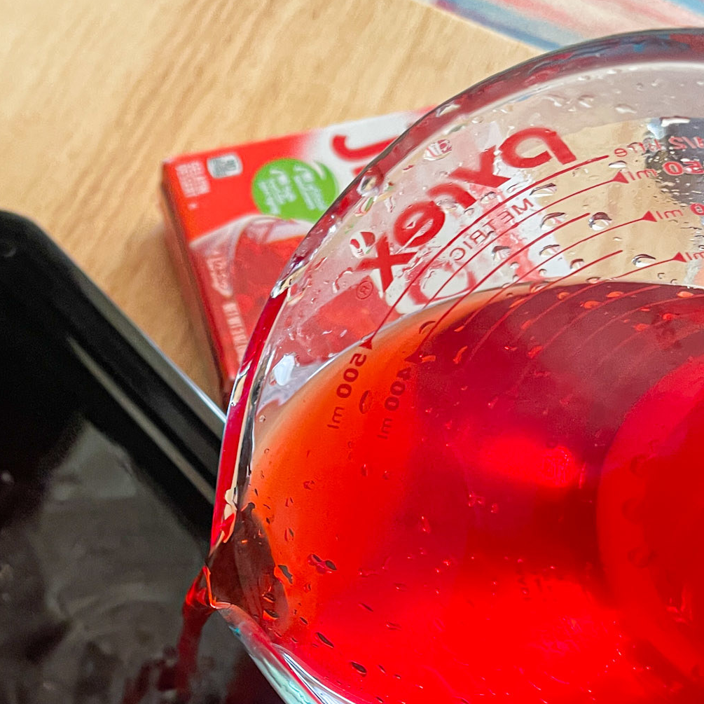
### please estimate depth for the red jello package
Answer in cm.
The camera is 36.7 cm from the red jello package.

